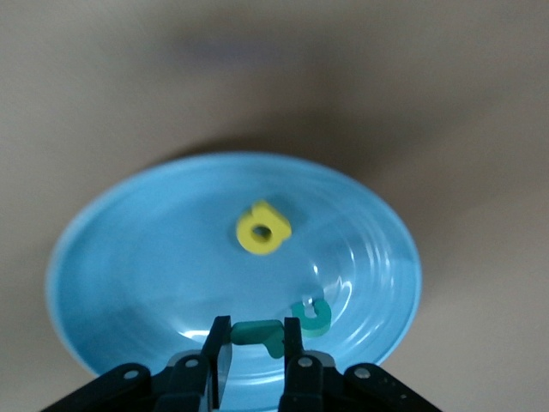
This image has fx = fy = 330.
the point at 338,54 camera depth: 5.8 inches.
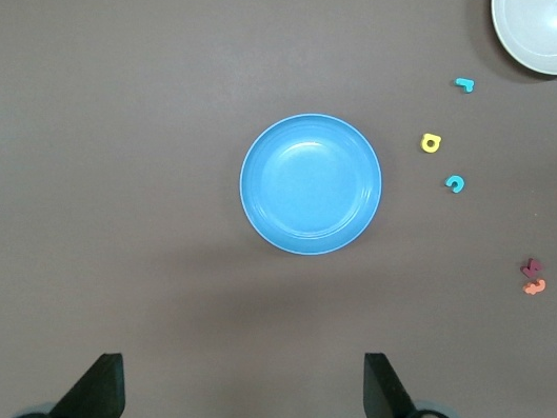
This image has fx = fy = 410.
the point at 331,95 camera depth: 22.6 inches.
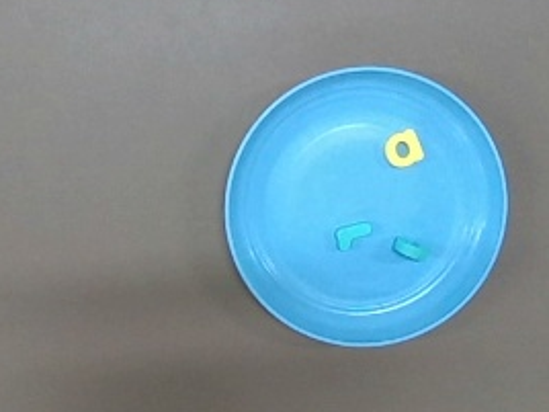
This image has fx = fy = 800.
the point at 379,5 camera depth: 22.3 inches.
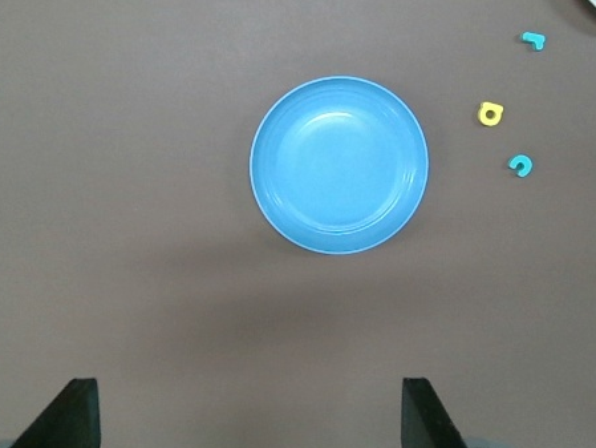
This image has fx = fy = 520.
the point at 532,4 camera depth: 22.1 inches.
